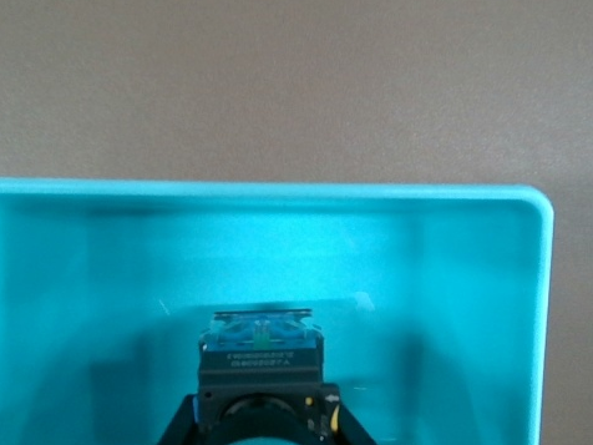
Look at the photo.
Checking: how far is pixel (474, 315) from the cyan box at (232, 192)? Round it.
8 centimeters

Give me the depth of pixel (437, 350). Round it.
17 centimeters

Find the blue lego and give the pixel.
I can't answer that: there isn't a blue lego in the photo.

